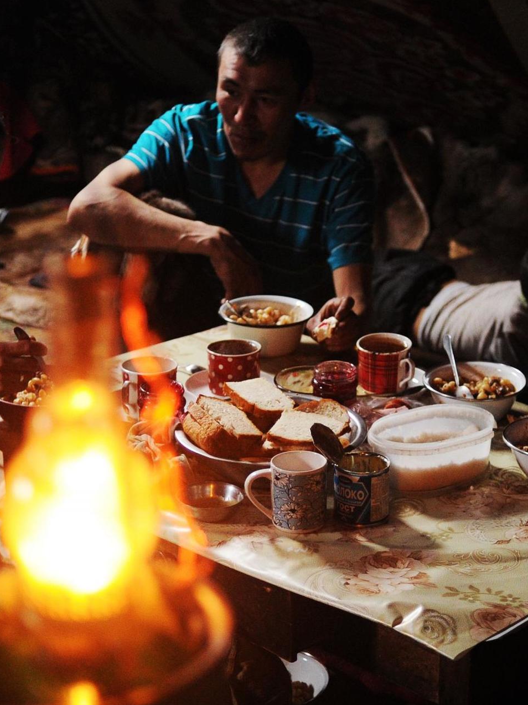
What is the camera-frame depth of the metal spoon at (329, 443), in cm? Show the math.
Opposite edges: (310, 427), (343, 457)
Physical size parallel to the image plane ~ 9.7 cm
Size in the image = sqrt((343 - 310)**2 + (457 - 427)**2) = 45 px
Focal length ~ 1080 px
Distance = focal length * physical size / size in the image = 1080 * 9.7 / 45 = 232.8 cm
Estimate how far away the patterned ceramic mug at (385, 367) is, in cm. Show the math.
Opposite edges: (385, 332), (385, 394)
Physical size parallel to the image plane ~ 16.5 cm
Size in the image = 394 - 332 = 62 px
Distance = focal length * physical size / size in the image = 1080 * 16.5 / 62 = 287.4 cm
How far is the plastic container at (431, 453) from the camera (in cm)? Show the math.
Opposite edges: (370, 448), (493, 418)
Physical size parallel to the image plane ~ 28.6 cm
Size in the image = sqrt((493 - 370)**2 + (448 - 418)**2) = 127 px
Distance = focal length * physical size / size in the image = 1080 * 28.6 / 127 = 243.2 cm
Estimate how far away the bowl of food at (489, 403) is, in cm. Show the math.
Opposite edges: (428, 371), (517, 397)
Physical size parallel to the image plane ~ 24.1 cm
Size in the image = sqrt((517 - 428)**2 + (397 - 371)**2) = 93 px
Distance = focal length * physical size / size in the image = 1080 * 24.1 / 93 = 279.9 cm
